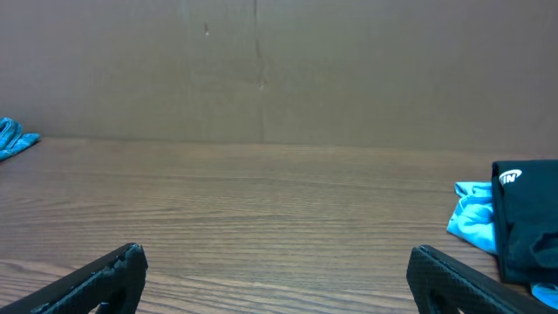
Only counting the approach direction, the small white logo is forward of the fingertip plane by 23 cm.
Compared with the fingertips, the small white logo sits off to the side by 29 cm right.
